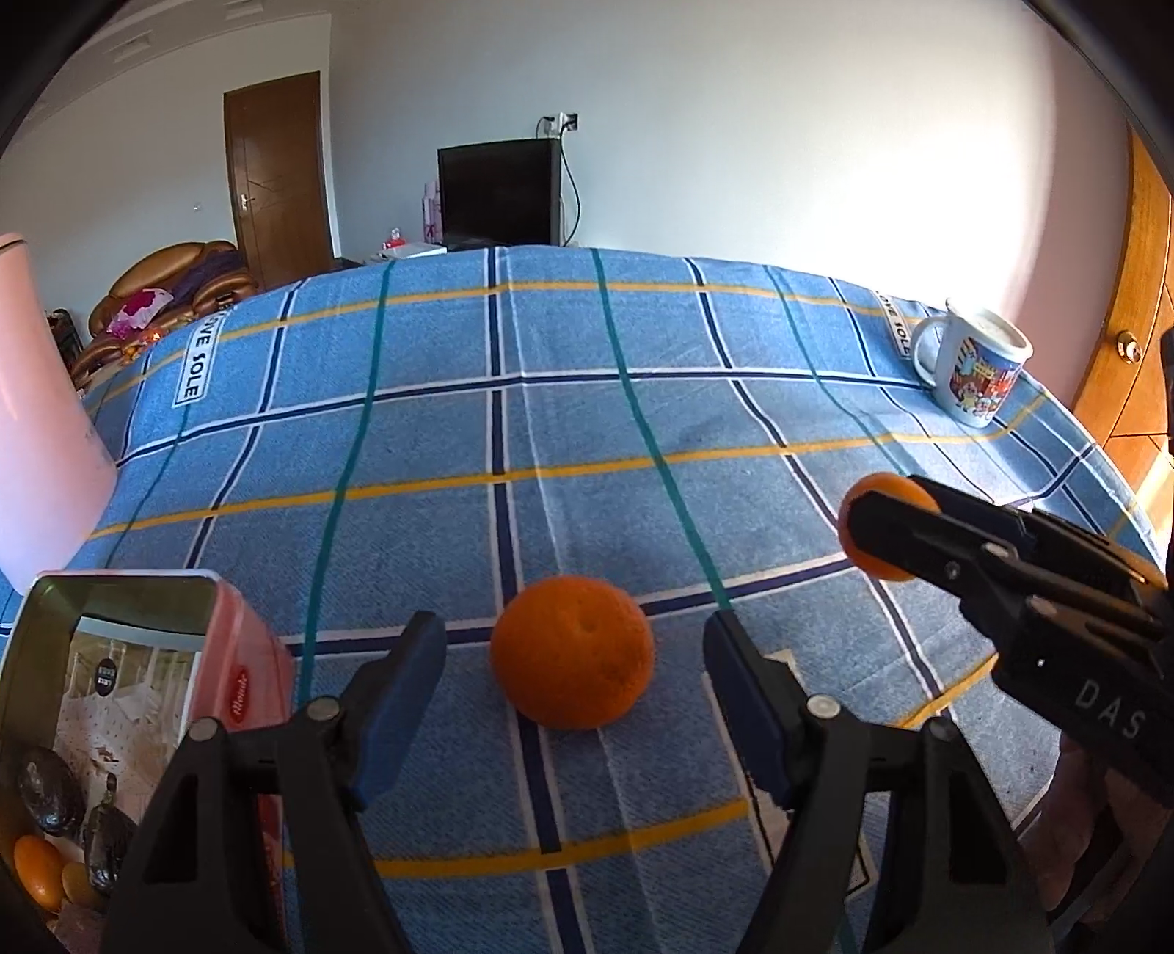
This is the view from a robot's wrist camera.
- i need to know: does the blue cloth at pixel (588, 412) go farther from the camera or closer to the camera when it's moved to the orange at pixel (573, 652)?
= closer
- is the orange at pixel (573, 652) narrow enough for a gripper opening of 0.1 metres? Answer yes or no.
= Yes
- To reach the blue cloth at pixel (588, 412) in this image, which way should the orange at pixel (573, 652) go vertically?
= up
